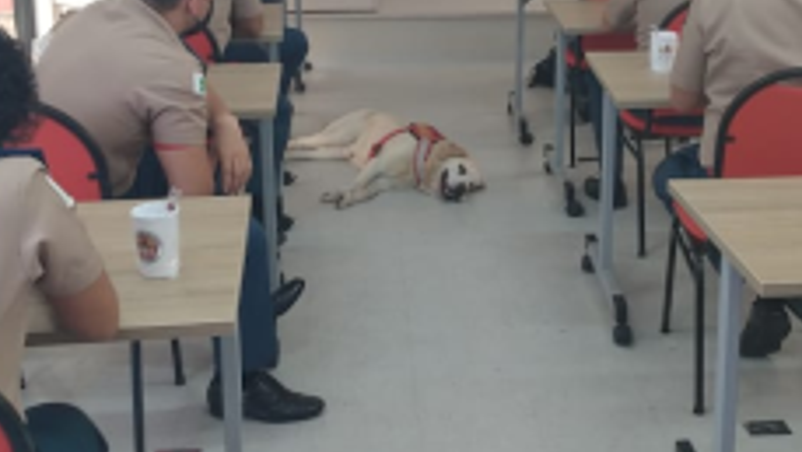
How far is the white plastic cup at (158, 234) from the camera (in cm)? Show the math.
Edge pixels: (153, 201), (158, 278)
Actual size ≈ 13.3 cm
Size in the image = √((158 - 153)² + (278 - 201)²) = 77 px
Focal length ≈ 1220 px
Distance = focal length · actual size / size in the image = 1220 · 13.3 / 77 = 210.7 cm
